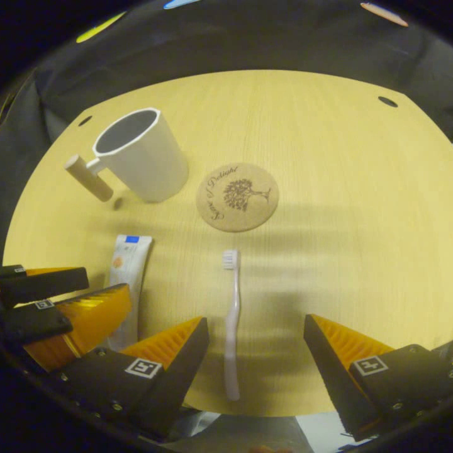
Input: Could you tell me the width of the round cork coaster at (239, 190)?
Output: 10.1cm
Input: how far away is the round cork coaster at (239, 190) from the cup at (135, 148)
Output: 13.5cm
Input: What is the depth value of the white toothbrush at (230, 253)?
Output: 22.3cm
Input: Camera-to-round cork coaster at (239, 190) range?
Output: 24.6cm
